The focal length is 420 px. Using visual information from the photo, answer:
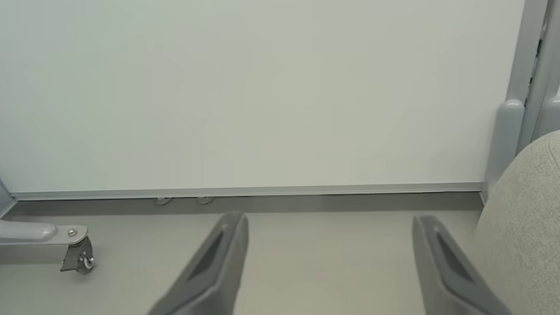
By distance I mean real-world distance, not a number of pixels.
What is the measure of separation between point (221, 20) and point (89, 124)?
0.312 m

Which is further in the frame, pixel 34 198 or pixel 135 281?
pixel 34 198

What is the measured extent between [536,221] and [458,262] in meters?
0.289

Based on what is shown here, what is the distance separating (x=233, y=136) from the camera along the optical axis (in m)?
0.723

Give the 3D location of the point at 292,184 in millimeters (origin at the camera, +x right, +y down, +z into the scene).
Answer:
(24, 50, 758)

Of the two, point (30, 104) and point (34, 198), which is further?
point (34, 198)

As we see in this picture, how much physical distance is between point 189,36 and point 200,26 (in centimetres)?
2.4

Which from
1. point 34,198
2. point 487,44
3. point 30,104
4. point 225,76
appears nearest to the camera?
point 487,44

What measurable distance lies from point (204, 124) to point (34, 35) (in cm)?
28.3

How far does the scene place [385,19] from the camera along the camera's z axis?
583 mm

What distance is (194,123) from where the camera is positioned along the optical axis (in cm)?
71.9

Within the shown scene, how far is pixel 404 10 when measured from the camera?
0.571 meters

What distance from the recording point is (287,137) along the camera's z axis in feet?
2.320

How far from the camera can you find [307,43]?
0.616m

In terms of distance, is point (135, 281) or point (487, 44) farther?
point (135, 281)

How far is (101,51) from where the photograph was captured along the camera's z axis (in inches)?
26.46

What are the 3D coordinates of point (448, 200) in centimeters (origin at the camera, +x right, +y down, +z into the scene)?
(32.8, 8.3, 77.7)

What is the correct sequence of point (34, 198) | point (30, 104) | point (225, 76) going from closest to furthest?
1. point (225, 76)
2. point (30, 104)
3. point (34, 198)

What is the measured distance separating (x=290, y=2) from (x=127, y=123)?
0.349 metres

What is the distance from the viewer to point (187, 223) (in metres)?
0.835

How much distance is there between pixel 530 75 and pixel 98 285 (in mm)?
779

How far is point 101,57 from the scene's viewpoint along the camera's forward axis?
26.70 inches

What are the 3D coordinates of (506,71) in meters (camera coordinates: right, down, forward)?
(0.334, -0.127, 0.593)
